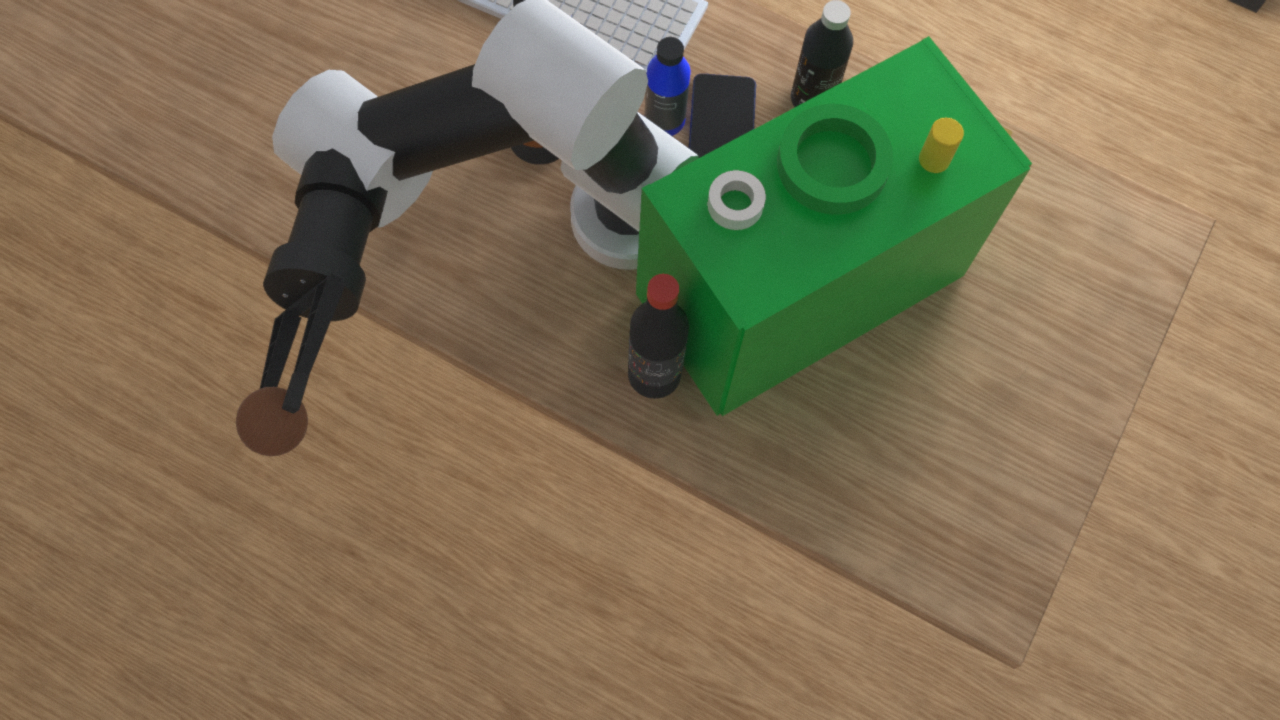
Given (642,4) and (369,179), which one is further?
(642,4)

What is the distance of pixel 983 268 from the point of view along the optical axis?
1486 mm

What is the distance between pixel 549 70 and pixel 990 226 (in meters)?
0.552

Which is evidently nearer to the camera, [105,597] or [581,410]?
[581,410]

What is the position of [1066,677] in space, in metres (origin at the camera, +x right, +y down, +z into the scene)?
(0.677, 0.504, 2.030)

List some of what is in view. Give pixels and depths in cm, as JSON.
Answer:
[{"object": "bottle", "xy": [667, 86], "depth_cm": 144.0}]

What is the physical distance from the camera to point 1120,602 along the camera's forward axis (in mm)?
2076

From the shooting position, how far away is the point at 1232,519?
213.1 centimetres

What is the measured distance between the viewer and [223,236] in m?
1.489

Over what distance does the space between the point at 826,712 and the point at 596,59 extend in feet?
4.222

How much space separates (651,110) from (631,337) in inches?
13.09

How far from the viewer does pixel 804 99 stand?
1.527 meters

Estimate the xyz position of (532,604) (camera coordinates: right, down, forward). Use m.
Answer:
(-0.172, 0.392, 2.050)

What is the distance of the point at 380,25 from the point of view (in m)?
1.585

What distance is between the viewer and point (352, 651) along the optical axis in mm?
2016

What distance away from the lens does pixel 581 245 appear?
1473 millimetres

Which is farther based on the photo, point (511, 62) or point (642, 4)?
point (642, 4)

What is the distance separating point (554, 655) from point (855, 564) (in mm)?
799
